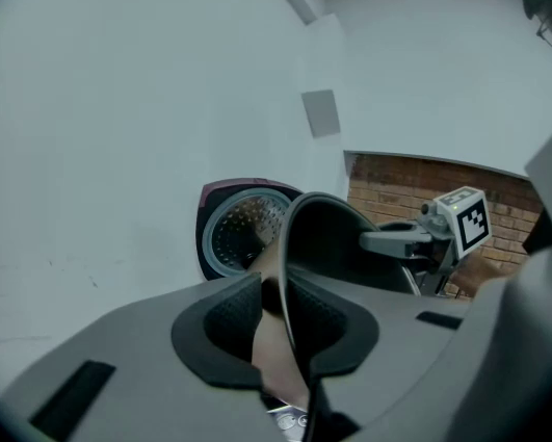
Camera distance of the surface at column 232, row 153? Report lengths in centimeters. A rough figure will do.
39

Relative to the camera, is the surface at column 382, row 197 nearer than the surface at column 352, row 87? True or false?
false

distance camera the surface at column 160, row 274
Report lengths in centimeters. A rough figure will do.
31

